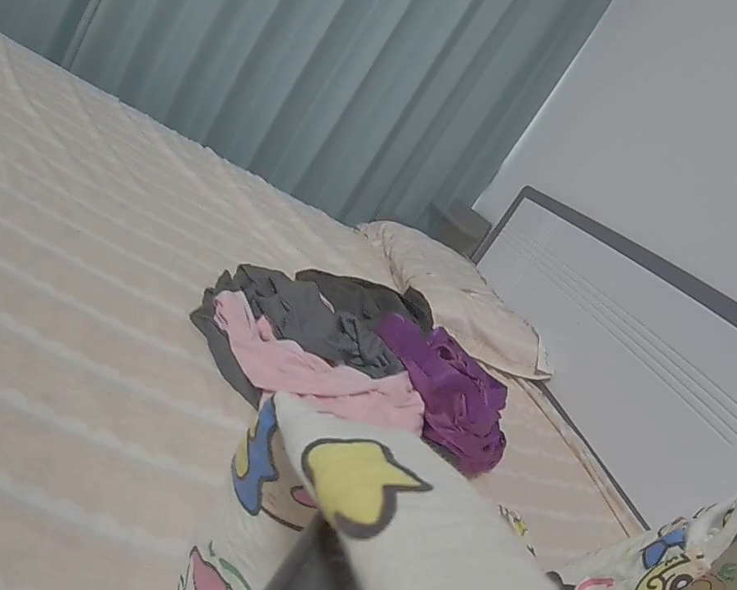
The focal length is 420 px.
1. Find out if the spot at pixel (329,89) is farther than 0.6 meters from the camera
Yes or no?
yes
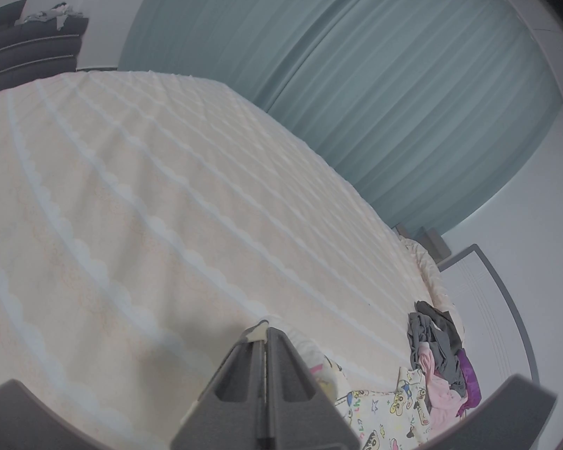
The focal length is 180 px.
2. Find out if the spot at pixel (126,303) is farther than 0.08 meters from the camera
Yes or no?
yes
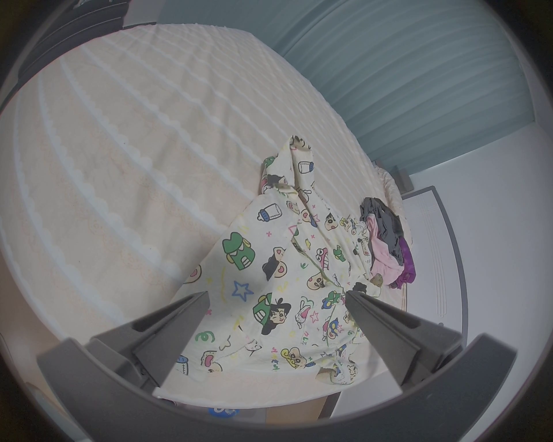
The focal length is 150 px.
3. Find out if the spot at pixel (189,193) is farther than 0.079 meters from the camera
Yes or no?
yes
